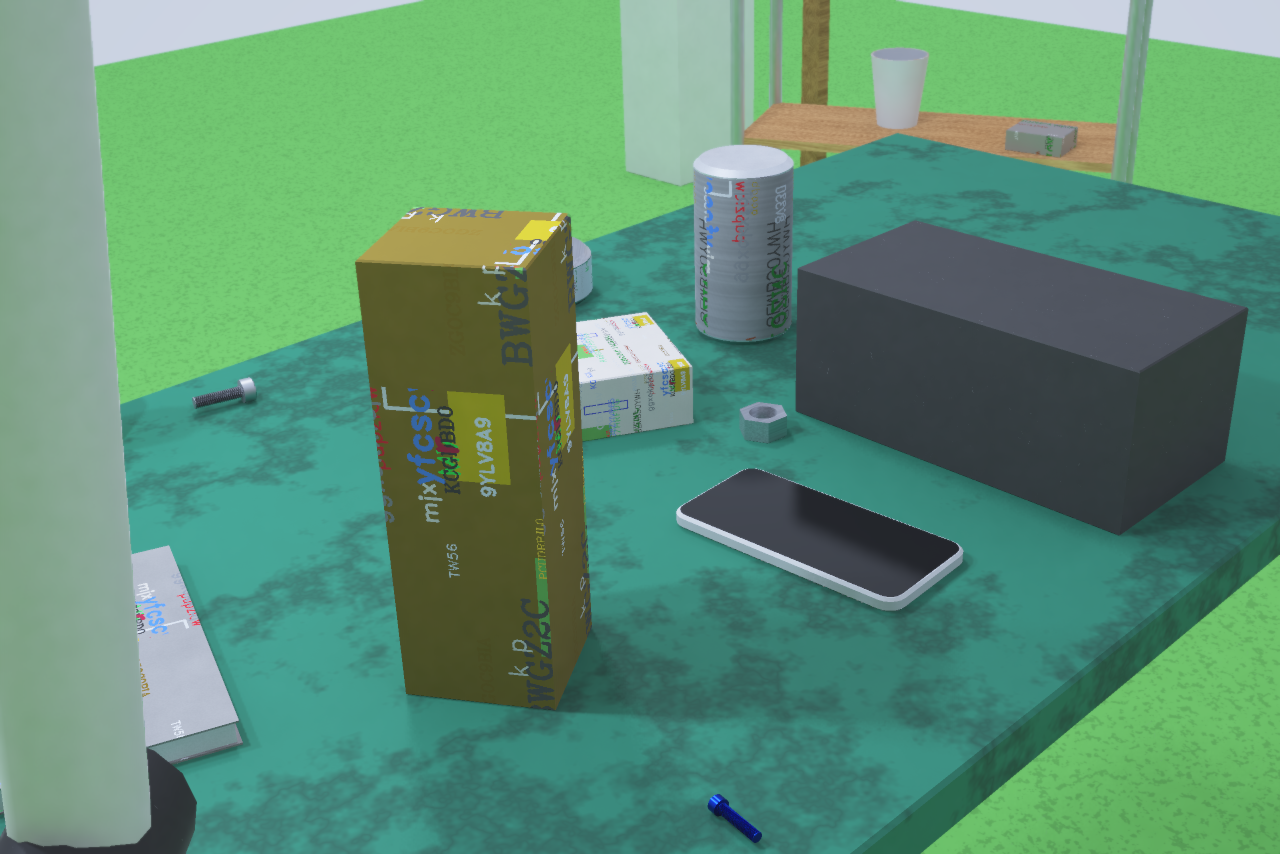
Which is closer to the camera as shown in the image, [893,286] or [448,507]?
[448,507]

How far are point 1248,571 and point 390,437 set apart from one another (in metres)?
0.463

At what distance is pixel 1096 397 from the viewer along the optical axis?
79.2 cm

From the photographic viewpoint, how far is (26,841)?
1.433 feet

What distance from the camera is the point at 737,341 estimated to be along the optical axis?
1044 mm

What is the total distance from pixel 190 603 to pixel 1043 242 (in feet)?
2.426

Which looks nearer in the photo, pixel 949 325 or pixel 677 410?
pixel 949 325

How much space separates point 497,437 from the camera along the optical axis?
0.633 meters

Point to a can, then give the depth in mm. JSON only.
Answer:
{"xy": [743, 243], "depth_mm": 1013}

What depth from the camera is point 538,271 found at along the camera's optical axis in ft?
2.013

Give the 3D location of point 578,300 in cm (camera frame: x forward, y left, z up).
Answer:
(111.7, 4.4, 9.1)

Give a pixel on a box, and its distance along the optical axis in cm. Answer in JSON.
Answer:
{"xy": [1020, 369], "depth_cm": 82.0}

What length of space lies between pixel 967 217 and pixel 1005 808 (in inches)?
32.19

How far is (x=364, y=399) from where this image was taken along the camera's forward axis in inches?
38.96

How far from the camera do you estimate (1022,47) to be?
5.166 meters

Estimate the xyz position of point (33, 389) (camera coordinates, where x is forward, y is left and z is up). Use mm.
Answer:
(373, 146, 9)

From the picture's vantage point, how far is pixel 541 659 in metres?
0.679

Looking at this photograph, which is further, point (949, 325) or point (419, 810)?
point (949, 325)

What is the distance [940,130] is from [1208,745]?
102.2 centimetres
